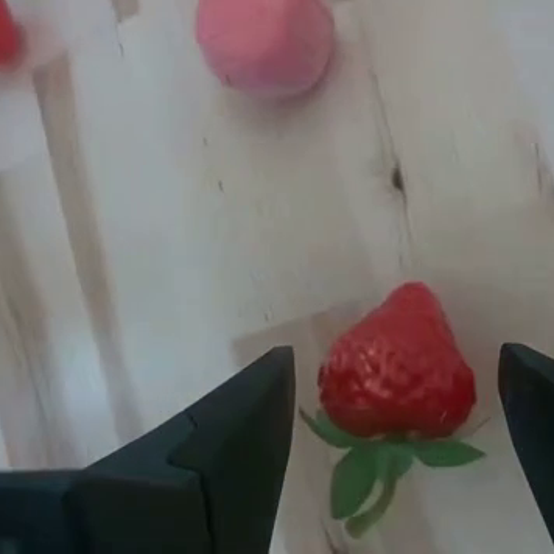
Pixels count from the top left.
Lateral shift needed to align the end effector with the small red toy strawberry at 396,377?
0.2 cm to the left
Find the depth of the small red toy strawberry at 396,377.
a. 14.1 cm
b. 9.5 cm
b
